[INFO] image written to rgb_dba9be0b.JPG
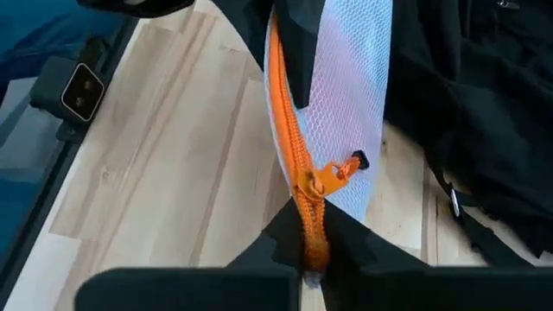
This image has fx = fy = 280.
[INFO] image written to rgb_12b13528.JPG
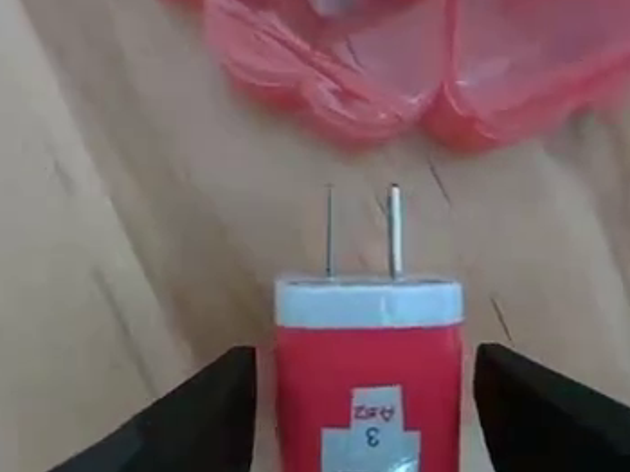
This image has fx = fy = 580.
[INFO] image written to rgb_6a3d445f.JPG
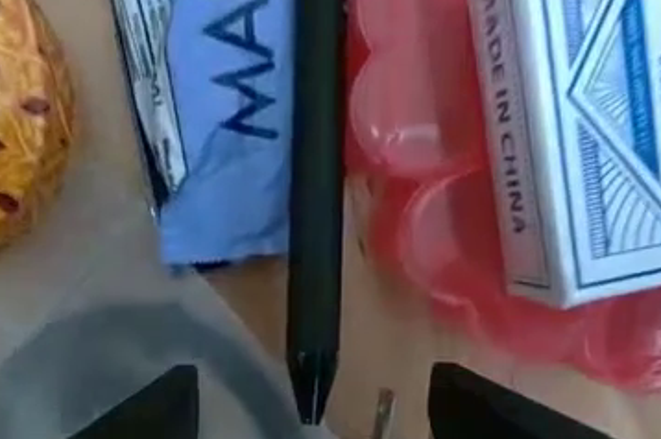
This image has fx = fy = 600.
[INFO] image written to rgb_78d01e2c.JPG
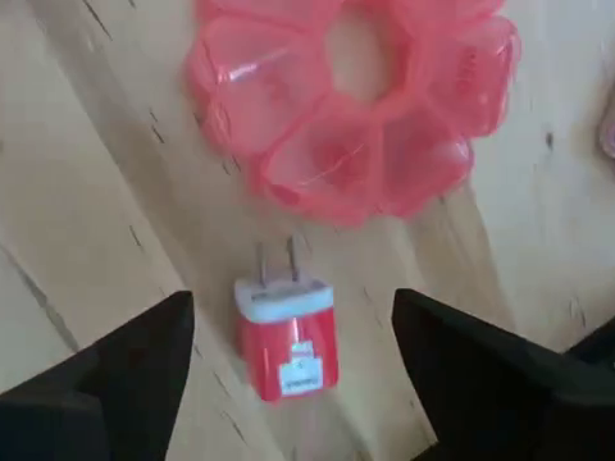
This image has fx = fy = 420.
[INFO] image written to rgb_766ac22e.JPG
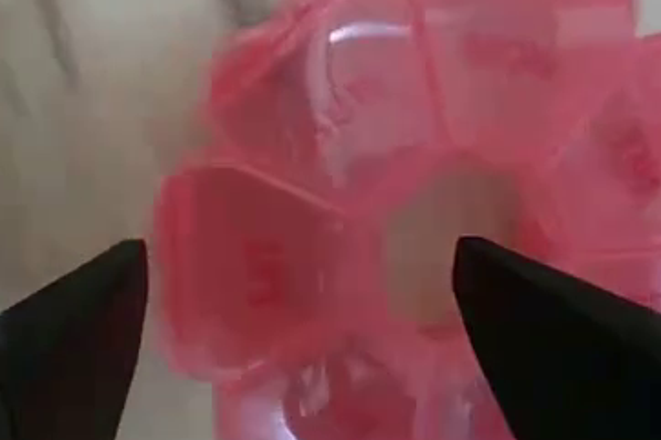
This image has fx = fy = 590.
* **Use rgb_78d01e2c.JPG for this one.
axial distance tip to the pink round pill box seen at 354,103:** 2.2 inches
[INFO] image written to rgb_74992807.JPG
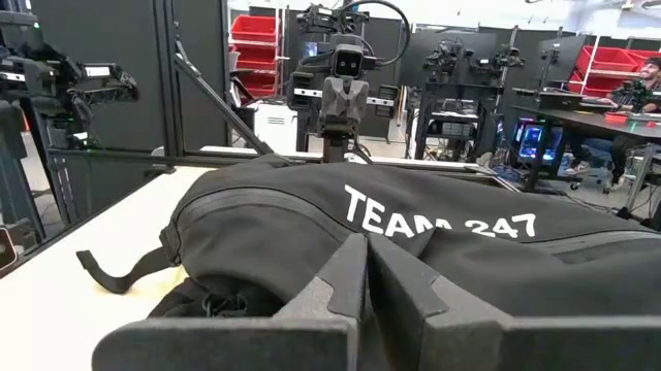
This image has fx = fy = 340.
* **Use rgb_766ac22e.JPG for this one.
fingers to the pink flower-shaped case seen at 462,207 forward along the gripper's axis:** 0.7 inches
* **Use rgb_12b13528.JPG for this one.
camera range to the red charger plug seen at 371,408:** 3.7 inches
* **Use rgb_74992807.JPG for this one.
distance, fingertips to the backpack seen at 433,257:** 7.1 inches
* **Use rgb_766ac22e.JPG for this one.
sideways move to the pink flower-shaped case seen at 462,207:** right by 1.4 inches
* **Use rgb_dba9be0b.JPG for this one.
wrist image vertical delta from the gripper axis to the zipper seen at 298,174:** up by 0.7 inches
